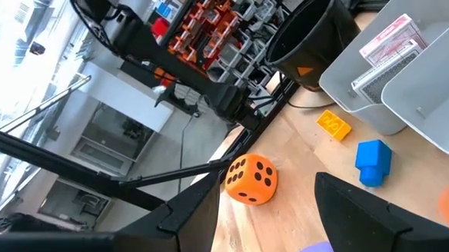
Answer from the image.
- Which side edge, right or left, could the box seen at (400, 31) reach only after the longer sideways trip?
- left
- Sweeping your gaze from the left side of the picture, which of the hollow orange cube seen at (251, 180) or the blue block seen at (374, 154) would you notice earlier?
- the hollow orange cube
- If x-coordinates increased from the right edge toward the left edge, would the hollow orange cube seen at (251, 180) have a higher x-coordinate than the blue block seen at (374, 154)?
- yes
